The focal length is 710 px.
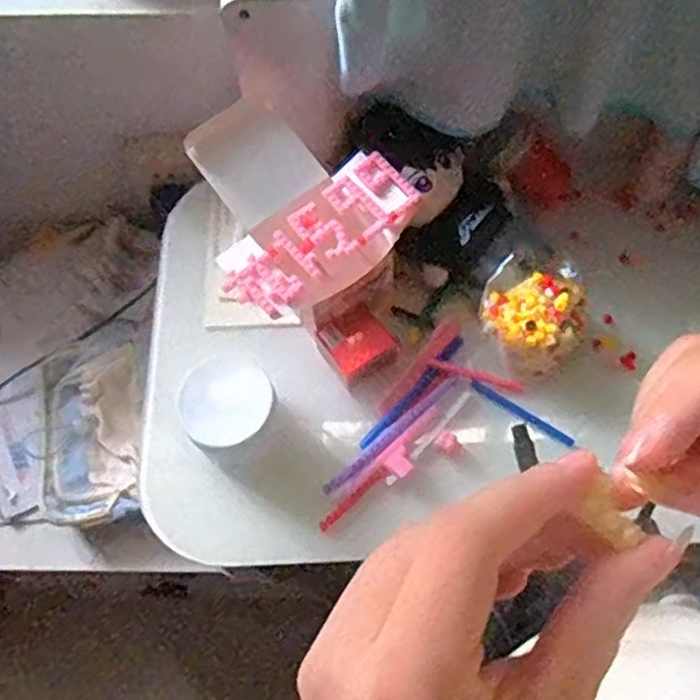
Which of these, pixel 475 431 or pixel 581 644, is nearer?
pixel 581 644

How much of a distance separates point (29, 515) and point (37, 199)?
1.177 ft

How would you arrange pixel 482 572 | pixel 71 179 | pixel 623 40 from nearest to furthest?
pixel 482 572 → pixel 623 40 → pixel 71 179

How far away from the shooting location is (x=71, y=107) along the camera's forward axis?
2.599 feet

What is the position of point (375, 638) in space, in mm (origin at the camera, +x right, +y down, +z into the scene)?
(6, 69, 175)

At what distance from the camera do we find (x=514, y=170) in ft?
2.12

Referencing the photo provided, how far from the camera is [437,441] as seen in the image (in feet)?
2.02

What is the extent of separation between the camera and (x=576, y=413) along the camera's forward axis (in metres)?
0.63

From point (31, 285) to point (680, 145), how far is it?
2.395 ft

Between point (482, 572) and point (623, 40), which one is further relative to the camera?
point (623, 40)

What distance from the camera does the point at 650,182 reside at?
0.64 m

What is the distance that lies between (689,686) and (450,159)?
454 mm

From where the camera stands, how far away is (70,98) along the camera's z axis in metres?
0.79

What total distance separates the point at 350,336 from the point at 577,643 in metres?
0.45

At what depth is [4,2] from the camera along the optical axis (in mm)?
621

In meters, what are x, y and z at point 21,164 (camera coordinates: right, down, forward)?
(-0.379, -0.215, 0.823)

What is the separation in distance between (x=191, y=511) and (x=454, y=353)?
26.7 centimetres

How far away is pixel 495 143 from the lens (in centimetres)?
63.7

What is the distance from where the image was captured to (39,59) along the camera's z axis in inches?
29.85

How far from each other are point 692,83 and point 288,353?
0.43 m

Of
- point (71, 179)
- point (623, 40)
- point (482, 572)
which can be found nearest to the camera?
point (482, 572)

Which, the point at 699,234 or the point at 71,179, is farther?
the point at 71,179

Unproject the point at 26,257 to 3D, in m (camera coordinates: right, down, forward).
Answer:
(-0.385, -0.112, 0.859)
